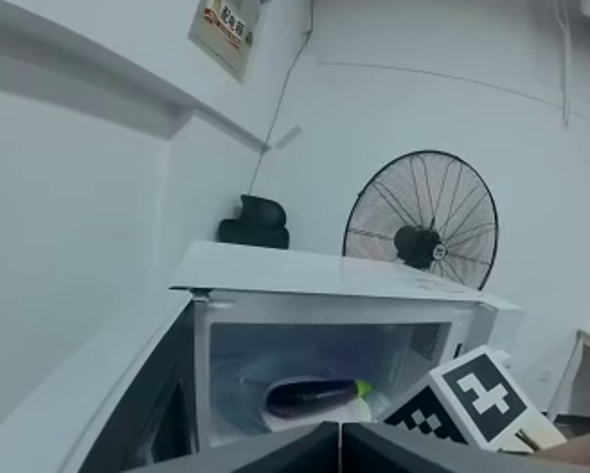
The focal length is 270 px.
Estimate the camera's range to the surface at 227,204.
The depth of the surface at 227,204 is 149.8 cm.
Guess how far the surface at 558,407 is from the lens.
Looking through the camera, the surface at 558,407 is about 112.8 cm away.
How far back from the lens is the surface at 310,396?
The surface at 310,396 has a depth from the camera of 31.3 cm.
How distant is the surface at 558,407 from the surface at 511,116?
The segment joining the surface at 511,116 and the surface at 558,407 has a length of 204.5 cm.
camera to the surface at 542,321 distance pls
The surface at 542,321 sits 124.6 cm from the camera.
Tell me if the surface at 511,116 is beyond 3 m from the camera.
No
